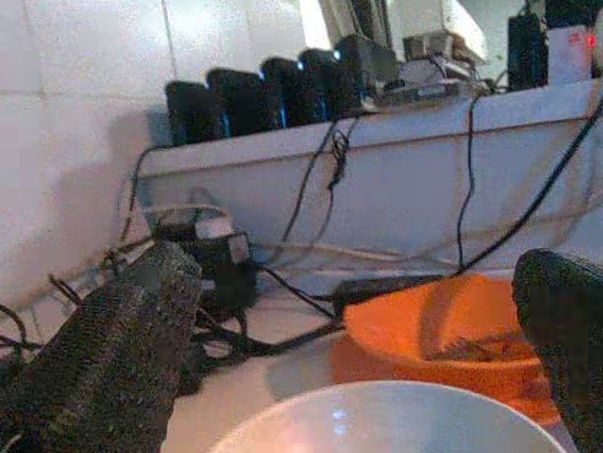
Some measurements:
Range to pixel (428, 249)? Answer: The camera is 0.594 m from pixel (428, 249).
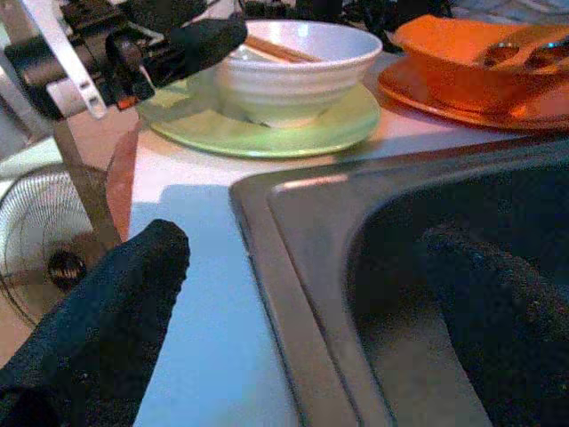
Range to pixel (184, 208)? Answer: The camera is 0.228 m from pixel (184, 208).
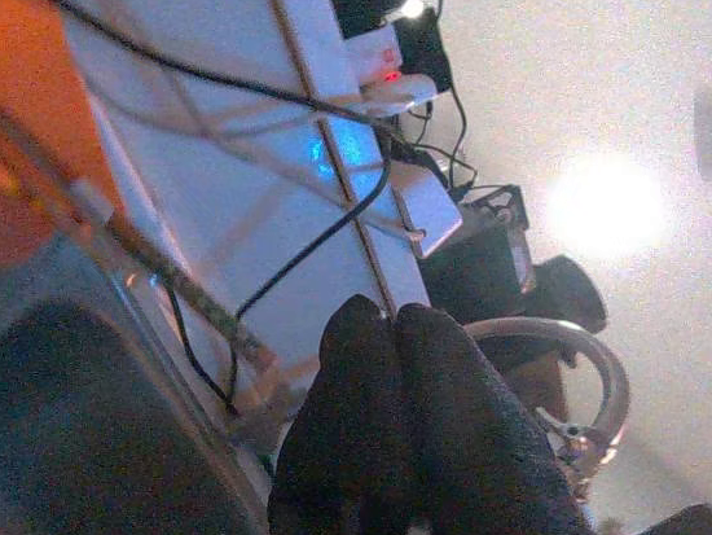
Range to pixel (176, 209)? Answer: The camera is 0.435 m from pixel (176, 209).
